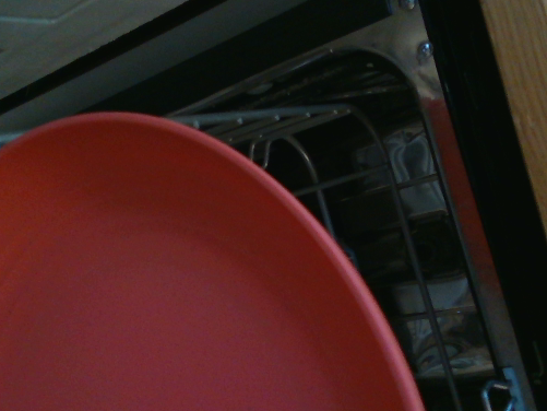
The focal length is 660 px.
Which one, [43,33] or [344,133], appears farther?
[344,133]

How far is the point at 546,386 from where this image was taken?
0.35m

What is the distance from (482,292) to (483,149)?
7.8 cm

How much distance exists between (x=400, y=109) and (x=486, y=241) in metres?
0.10

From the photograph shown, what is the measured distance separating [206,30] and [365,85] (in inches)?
4.04

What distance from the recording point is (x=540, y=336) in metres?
0.35

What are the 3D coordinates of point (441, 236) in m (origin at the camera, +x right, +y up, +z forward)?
(0.099, -0.018, 0.395)

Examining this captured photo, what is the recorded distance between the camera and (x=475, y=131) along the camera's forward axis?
344mm

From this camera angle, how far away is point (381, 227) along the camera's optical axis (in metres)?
0.44

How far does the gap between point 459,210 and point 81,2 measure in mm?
222

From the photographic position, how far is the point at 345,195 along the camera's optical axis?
0.45m

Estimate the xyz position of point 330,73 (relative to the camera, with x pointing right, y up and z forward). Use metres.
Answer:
(0.034, 0.080, 0.401)

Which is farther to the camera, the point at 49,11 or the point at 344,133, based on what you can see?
the point at 344,133

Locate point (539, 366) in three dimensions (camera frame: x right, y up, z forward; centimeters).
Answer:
(13.9, -8.4, 35.5)

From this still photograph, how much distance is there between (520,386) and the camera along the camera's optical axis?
356mm

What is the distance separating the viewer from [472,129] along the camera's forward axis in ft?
1.13

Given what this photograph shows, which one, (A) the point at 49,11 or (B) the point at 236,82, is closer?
(A) the point at 49,11

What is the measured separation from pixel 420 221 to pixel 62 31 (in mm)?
235

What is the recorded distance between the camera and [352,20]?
35.8 centimetres

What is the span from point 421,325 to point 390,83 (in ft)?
0.51

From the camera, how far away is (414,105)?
0.39 meters
